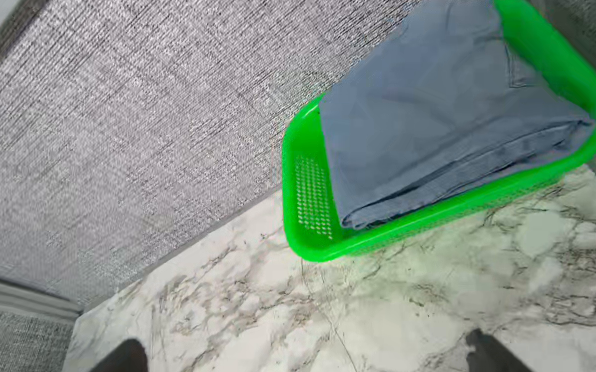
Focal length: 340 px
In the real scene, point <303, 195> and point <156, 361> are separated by 436 mm, point to point.
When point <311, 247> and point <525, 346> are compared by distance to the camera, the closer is point <525, 346>.
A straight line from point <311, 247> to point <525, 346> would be 245 mm long.
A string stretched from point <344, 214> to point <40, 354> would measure 903 mm.
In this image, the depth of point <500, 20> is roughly 418 mm.
